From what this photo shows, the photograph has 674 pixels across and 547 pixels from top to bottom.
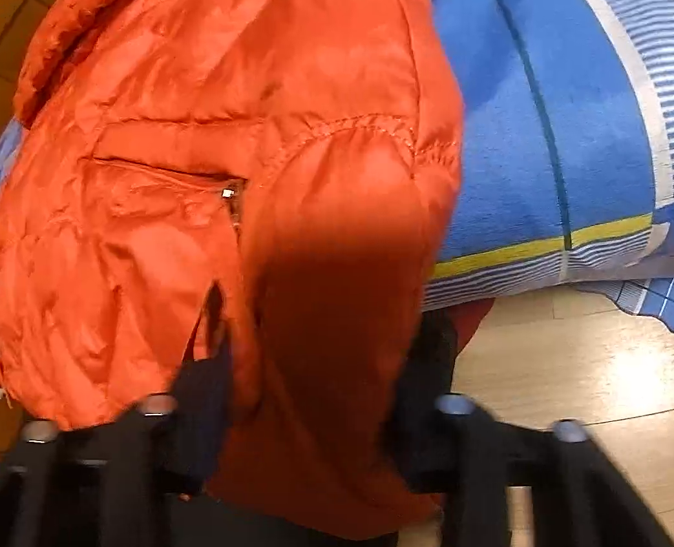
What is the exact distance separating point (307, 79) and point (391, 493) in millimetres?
131

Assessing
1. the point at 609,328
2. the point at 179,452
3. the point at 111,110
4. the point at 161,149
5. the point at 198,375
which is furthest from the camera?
the point at 609,328

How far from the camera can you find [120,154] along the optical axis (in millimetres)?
179

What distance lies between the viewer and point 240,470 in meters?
0.103

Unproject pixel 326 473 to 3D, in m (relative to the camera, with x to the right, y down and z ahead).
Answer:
(-0.002, 0.055, 0.100)

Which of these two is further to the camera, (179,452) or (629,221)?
(629,221)

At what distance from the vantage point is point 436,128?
0.108 metres

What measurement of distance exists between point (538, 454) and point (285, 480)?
0.223 feet

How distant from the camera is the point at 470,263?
0.401ft

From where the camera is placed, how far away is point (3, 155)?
62.7 centimetres

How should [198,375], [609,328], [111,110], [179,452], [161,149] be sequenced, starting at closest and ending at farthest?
[179,452] < [198,375] < [161,149] < [111,110] < [609,328]

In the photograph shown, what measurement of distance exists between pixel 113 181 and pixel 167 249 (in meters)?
0.072

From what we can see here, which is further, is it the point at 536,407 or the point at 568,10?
the point at 536,407

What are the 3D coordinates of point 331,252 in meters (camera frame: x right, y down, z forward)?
(-0.001, -0.005, 0.098)

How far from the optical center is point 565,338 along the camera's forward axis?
2.039ft

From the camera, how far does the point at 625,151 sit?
3.69 inches

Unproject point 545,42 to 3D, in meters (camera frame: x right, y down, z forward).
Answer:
(0.076, -0.079, 0.110)

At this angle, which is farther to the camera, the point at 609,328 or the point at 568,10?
the point at 609,328

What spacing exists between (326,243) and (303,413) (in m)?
0.046

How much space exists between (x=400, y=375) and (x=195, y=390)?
0.158ft

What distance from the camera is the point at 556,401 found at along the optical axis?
1.981 ft

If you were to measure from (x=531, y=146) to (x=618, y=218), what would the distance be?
35 mm

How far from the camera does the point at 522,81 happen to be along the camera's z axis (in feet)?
0.367
